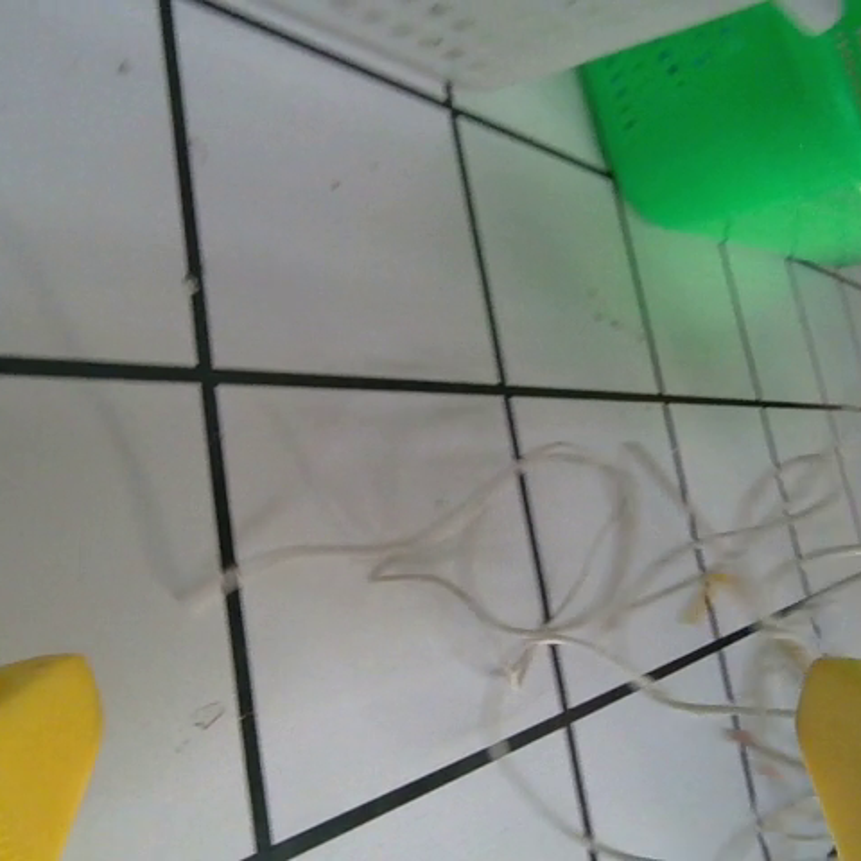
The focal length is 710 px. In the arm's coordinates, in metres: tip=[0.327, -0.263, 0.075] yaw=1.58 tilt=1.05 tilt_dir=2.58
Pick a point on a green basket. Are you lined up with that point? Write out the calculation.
Green basket: at (831, 147)
Going straight down, the gripper lands at: (209, 693)
Offset right in the image ≈ 0.149 m
Offset up in the image ≈ 0.167 m
Image right, in the arm's axes = (cos(yaw), sin(yaw)) = (cos(1.58), sin(1.58)) = (-0.009, 1.000)
Image up, in the arm's axes = (-sin(yaw), cos(yaw)) = (-1.000, -0.009)
Move = offset right × image right + offset up × image up = 0.149 × (-0.009, 1.000) + 0.167 × (-1.000, -0.009) = (-0.168, 0.147) m
New position = tip + move = (0.327, -0.263) + (-0.168, 0.147) = (0.159, -0.116) m
Distance to move = √((-0.168)² + 0.147²) = 0.223 m
Lined up (within 0.02 m)? 0.223 ≥ 0.02, so no
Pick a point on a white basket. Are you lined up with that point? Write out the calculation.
White basket: at (469, 43)
Going straight down, the gripper lands at: (209, 693)
Offset right in the image ≈ 0.043 m
Offset up in the image ≈ 0.179 m
Image right, in the arm's axes = (cos(yaw), sin(yaw)) = (cos(1.58), sin(1.58)) = (-0.009, 1.000)
Image up, in the arm's axes = (-sin(yaw), cos(yaw)) = (-1.000, -0.009)
Move = offset right × image right + offset up × image up = 0.043 × (-0.009, 1.000) + 0.179 × (-1.000, -0.009) = (-0.179, 0.041) m
New position = tip + move = (0.327, -0.263) + (-0.179, 0.041) = (0.148, -0.222) m
Distance to move = √((-0.179)² + 0.041²) = 0.184 m
Lined up (within 0.02 m)? 0.184 ≥ 0.02, so no
